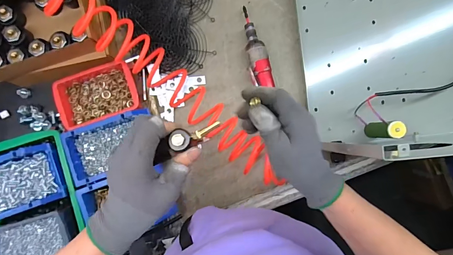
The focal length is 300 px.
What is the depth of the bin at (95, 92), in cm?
58.0
